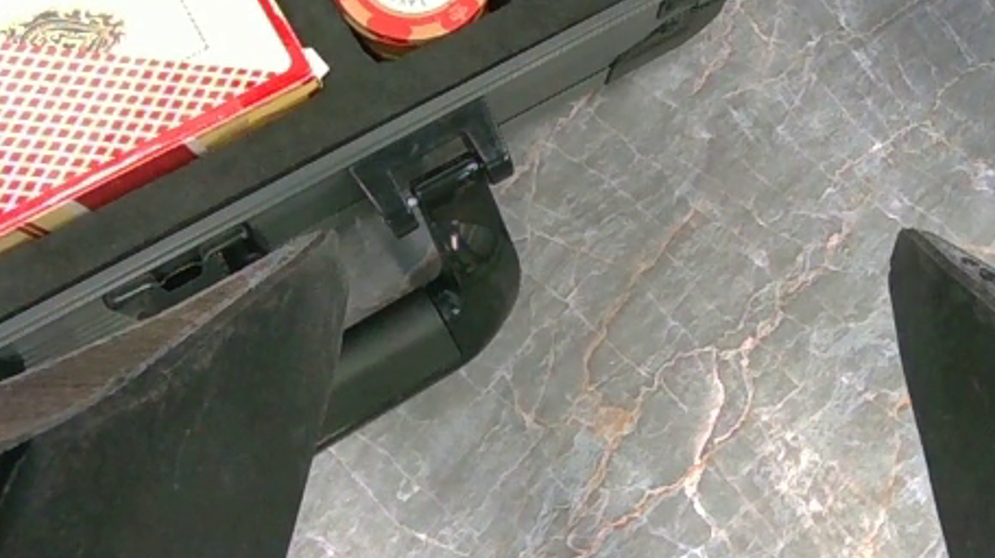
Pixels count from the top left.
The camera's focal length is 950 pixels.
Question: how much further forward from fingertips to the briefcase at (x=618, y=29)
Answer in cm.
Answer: About 9.9 centimeters along the axis.

